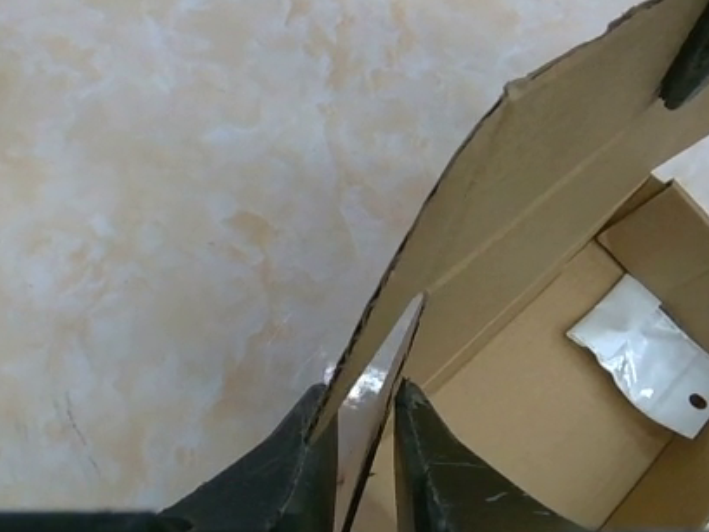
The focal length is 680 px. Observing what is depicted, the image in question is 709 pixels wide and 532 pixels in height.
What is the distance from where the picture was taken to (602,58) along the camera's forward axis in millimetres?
113

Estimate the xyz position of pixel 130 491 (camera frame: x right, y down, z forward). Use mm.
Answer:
(-87, 87, 257)

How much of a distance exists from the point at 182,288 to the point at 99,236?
0.148 ft

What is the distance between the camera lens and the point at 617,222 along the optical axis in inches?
11.87

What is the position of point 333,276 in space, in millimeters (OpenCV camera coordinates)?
(-9, 5, 309)

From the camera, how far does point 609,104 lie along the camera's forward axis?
13.3 centimetres

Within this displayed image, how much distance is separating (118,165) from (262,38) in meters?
0.11

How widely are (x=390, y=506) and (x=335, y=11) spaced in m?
0.26

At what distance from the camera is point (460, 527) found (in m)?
0.07

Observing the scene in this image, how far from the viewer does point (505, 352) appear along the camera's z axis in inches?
11.49

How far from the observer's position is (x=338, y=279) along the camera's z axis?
30.9cm

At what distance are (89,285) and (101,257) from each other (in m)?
0.01

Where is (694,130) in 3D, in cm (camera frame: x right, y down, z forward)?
(10.0, -4.0, 20.0)

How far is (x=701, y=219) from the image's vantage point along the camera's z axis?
0.891 feet

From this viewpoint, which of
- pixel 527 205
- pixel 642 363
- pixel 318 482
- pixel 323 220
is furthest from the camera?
pixel 323 220

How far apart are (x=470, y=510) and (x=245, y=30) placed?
1.099 ft

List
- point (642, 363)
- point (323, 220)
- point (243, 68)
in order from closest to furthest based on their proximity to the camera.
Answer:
point (642, 363), point (323, 220), point (243, 68)

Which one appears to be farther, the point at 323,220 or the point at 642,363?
the point at 323,220

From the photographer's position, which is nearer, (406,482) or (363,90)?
(406,482)

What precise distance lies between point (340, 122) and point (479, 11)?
11.7 centimetres

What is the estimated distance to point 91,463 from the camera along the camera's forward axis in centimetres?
26.0

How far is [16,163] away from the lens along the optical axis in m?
0.31
